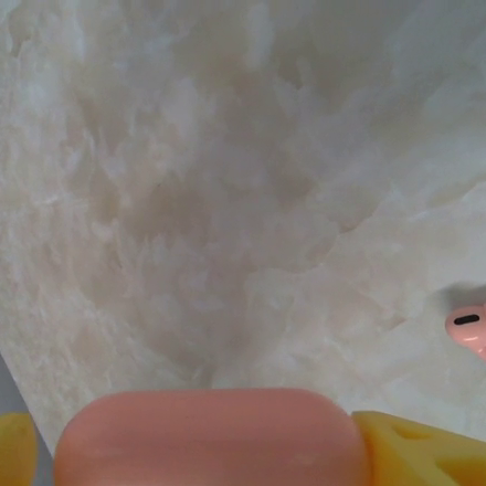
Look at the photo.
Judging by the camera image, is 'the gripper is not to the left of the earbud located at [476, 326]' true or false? False.
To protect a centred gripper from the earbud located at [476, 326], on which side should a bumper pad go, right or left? Right.
